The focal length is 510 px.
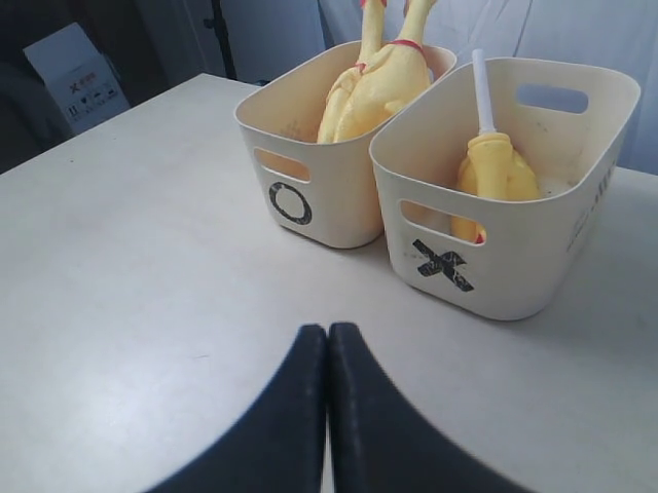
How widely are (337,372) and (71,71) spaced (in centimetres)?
180.9

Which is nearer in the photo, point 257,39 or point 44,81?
point 257,39

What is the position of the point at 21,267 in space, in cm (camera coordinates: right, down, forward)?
(-37.5, 5.2, 62.7)

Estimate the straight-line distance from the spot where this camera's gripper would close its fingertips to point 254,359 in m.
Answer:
0.356

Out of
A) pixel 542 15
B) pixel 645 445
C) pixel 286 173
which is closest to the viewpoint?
pixel 645 445

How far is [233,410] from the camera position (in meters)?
0.421

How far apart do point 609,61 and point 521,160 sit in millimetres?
243

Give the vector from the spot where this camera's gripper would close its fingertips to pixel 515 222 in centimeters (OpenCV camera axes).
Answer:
(13.5, -3.4, 24.3)

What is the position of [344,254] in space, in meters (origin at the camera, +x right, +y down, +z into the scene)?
(0.019, 0.032, 0.551)

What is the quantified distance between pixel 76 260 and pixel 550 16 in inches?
27.03

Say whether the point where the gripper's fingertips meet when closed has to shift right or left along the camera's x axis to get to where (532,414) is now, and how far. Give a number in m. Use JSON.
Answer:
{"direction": "right", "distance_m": 0.152}

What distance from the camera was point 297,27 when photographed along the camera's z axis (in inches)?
50.19

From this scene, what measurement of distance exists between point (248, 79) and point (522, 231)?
51.95 inches

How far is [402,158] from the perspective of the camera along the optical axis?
501 mm

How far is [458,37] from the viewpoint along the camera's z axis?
80.8 cm

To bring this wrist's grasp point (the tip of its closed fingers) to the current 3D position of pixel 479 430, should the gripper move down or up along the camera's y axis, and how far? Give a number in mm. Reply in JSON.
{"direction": "down", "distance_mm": 119}

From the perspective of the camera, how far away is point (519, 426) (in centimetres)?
37.3

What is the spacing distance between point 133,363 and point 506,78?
1.588 feet

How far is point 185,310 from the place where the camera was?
0.522 metres

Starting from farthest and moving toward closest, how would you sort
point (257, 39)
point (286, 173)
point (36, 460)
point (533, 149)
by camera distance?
point (257, 39)
point (533, 149)
point (286, 173)
point (36, 460)

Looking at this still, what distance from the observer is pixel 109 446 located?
41.4 cm

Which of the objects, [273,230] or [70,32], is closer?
[273,230]

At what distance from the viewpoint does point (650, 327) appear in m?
0.422

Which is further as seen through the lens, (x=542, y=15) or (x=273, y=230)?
(x=542, y=15)

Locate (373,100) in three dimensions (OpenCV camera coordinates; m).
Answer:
(0.049, -0.134, 0.544)

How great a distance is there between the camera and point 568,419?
14.63 inches

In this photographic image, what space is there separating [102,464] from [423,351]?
27.3cm
